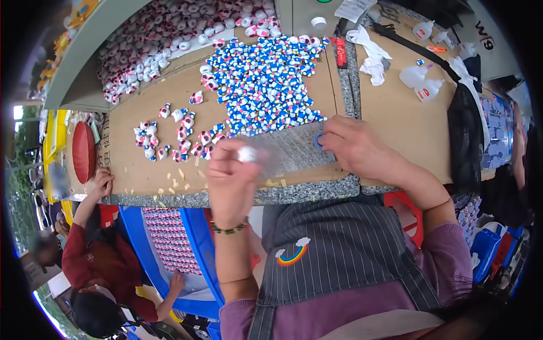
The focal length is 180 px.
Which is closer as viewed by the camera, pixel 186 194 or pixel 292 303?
pixel 292 303

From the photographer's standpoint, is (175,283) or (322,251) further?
(175,283)

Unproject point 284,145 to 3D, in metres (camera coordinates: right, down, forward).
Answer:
(0.018, -0.043, 0.298)

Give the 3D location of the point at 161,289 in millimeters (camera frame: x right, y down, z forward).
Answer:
(-600, 641, 625)

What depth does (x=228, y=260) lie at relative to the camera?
0.293 meters

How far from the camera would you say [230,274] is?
0.307m

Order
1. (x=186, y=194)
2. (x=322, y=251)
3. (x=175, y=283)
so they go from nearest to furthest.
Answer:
1. (x=322, y=251)
2. (x=186, y=194)
3. (x=175, y=283)

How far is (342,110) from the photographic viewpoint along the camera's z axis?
0.982 ft

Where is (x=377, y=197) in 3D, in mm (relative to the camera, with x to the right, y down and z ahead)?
(289, 76, 415)

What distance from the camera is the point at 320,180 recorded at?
325mm

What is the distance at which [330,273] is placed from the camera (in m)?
0.186

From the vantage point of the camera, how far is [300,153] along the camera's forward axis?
0.971ft

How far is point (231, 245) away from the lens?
10.97 inches

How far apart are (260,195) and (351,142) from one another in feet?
0.672

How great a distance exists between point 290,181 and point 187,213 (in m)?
0.391

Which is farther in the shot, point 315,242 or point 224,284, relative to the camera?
point 224,284

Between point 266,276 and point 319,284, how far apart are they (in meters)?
0.099

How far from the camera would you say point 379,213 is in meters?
0.238

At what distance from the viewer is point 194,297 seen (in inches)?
25.22

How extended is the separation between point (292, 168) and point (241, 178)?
0.112 meters

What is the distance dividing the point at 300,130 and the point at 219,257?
0.281 meters

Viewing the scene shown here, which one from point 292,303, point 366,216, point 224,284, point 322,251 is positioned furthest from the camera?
point 224,284

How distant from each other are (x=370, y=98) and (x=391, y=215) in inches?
8.84
